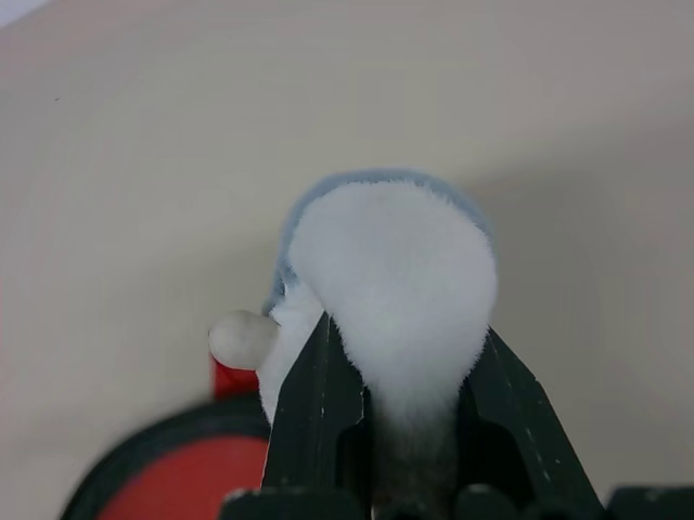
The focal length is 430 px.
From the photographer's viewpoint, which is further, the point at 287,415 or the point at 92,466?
the point at 92,466

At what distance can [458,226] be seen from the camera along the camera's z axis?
7.0cm

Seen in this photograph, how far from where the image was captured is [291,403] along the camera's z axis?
0.200ft

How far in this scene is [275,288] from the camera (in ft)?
0.373

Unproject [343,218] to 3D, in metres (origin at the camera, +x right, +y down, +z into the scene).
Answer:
(0.000, -0.007, 0.076)

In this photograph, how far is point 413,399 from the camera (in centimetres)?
6.3

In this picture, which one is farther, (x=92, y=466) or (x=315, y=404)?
(x=92, y=466)

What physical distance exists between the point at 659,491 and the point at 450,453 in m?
0.026

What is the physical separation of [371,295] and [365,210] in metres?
0.017

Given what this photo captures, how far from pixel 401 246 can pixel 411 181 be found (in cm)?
2.2

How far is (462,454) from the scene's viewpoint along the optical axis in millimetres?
63

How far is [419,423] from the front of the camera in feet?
0.207

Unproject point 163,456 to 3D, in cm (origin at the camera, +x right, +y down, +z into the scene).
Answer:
(-6.5, 7.2, 15.4)

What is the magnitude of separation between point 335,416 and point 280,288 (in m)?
0.058

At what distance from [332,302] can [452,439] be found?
0.092 feet

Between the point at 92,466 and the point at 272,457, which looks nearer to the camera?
the point at 272,457

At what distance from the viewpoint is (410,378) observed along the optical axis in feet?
0.206

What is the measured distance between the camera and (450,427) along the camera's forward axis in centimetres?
6.4

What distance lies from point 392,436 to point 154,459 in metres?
0.128

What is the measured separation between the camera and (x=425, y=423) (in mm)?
63

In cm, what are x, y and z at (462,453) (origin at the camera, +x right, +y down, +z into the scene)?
(1.8, 2.9, 6.3)
